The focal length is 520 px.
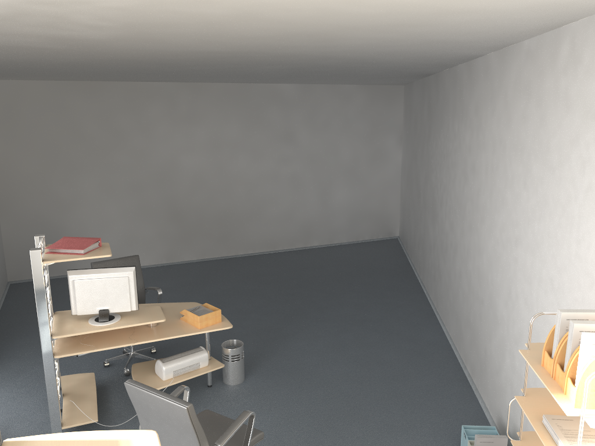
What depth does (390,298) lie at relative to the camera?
7.06 m

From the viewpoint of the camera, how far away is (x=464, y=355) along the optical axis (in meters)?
5.18

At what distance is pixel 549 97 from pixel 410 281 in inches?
192

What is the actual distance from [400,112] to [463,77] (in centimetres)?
469

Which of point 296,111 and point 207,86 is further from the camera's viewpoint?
point 296,111

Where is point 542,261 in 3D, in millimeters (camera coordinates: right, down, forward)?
(1550, 240, 3253)

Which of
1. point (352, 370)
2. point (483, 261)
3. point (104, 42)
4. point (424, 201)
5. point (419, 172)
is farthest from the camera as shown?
point (419, 172)

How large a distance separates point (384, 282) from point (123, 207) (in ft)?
14.1

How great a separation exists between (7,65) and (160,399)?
4.12 meters

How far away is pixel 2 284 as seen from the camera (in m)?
7.27

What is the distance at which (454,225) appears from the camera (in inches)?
223

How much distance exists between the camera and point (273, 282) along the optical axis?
777cm

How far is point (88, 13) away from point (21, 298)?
5.84 metres

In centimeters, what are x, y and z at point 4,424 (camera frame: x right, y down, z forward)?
(-243, 167, 428)

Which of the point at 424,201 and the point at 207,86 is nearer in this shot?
the point at 424,201

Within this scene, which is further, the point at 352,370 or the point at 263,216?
the point at 263,216

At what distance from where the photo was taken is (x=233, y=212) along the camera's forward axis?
900 centimetres

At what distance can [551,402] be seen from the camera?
250cm

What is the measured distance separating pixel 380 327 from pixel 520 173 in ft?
9.80

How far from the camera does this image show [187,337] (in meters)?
5.89

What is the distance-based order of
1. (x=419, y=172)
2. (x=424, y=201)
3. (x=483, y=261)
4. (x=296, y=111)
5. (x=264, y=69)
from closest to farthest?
(x=483, y=261), (x=264, y=69), (x=424, y=201), (x=419, y=172), (x=296, y=111)

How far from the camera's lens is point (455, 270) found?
18.3 feet

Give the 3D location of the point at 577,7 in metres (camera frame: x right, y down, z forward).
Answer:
(1.33, -1.02, 2.45)
